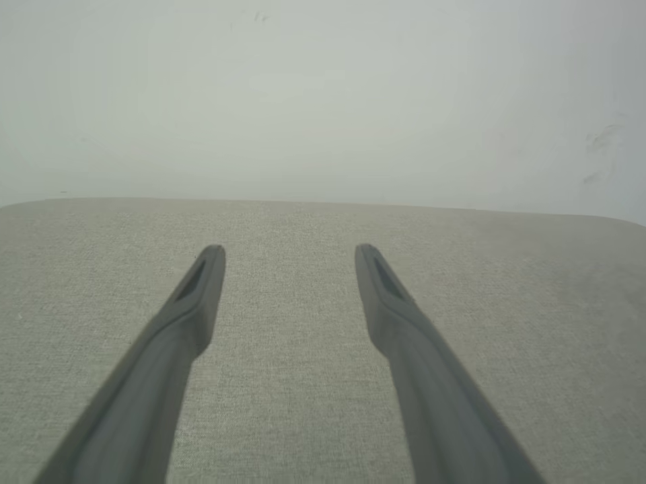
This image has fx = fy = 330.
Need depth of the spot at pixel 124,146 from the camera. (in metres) about 0.573 metres
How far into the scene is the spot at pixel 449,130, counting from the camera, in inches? about 25.5 inches
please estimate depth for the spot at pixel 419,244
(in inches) about 16.1 inches
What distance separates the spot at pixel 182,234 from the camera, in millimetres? about 376 millimetres
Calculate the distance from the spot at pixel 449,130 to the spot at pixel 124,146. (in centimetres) about 61.3 centimetres
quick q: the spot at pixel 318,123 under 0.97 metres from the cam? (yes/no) yes
